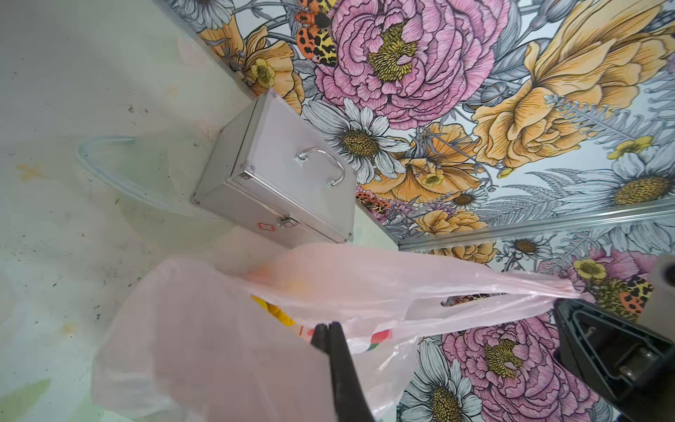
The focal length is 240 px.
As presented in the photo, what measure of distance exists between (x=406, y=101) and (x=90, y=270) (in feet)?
1.99

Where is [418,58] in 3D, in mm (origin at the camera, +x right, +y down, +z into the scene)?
(172, -271, 468)

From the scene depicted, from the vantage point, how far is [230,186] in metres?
0.34

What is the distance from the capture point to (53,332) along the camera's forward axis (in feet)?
0.81

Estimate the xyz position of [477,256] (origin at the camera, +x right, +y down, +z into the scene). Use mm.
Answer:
(557, 184, 897)

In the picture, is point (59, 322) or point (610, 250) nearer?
point (59, 322)

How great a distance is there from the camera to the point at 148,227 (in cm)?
33.3

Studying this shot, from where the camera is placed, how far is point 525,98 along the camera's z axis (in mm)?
504

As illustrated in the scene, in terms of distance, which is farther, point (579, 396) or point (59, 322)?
point (579, 396)

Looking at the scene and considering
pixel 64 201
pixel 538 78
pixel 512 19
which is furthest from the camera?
pixel 538 78

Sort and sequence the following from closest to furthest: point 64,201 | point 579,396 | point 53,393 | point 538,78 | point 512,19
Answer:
1. point 53,393
2. point 64,201
3. point 512,19
4. point 538,78
5. point 579,396

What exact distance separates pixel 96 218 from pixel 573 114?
2.882 feet

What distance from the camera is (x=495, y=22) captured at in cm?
40.5

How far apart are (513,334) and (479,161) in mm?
522

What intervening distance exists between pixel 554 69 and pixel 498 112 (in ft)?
0.35

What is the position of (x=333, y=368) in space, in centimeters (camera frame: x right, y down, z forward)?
(0.1, 4.4, 6.8)

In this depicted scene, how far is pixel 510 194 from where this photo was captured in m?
0.74

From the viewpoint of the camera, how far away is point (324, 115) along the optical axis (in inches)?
24.00

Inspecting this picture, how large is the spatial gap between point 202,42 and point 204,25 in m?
0.03

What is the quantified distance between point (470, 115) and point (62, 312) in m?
0.75

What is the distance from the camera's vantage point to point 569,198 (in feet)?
2.38

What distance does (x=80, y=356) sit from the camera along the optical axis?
260mm

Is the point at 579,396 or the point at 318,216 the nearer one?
the point at 318,216
